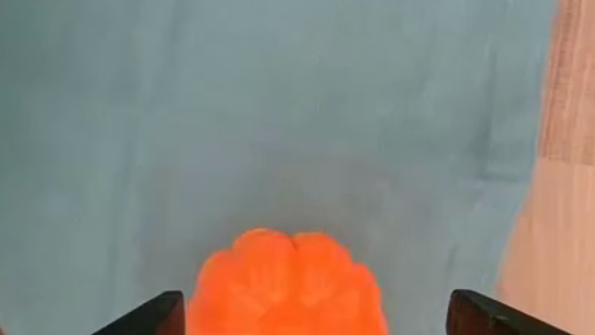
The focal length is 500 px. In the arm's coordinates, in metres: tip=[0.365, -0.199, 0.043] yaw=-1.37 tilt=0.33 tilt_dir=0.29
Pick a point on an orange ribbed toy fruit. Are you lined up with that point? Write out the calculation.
Orange ribbed toy fruit: pixel (288, 329)
Spot straight below the gripper: (302, 306)
Error right in the picture ≈ -0.003 m
Error up in the picture ≈ -0.005 m
Picture right, in the arm's axes = (cos(yaw), sin(yaw)) = (cos(-1.37), sin(-1.37)) = (0.199, -0.980)
Picture up, in the arm's axes = (-sin(yaw), cos(yaw)) = (0.980, 0.199)
Move = error right × picture right + error up × picture up = -0.003 × (0.199, -0.980) + (-0.005) × (0.980, 0.199) = (-0.005, 0.002) m
Goal = tip + move = (0.365, -0.199) + (-0.005, 0.002) = (0.360, -0.197) m
Length of the move = √((-0.005)² + 0.002²) = 0.005 m
Lined up (within 0.02 m)? 0.005 < 0.02, so yes
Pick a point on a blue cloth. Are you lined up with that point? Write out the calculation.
Blue cloth: pixel (269, 98)
Spot straight below the gripper: (302, 306)
Error right in the picture ≈ -0.007 m
Error up in the picture ≈ 0.057 m
Picture right, in the arm's axes = (cos(yaw), sin(yaw)) = (cos(-1.37), sin(-1.37)) = (0.199, -0.980)
Picture up, in the arm's axes = (-sin(yaw), cos(yaw)) = (0.980, 0.199)
Move = error right × picture right + error up × picture up = -0.007 × (0.199, -0.980) + 0.057 × (0.980, 0.199) = (0.054, 0.018) m
Goal = tip + move = (0.365, -0.199) + (0.054, 0.018) = (0.419, -0.181) m
Length of the move = √(0.054² + 0.018²) = 0.057 m
Lined up (within 0.02 m)? 0.057 ≥ 0.02, so no
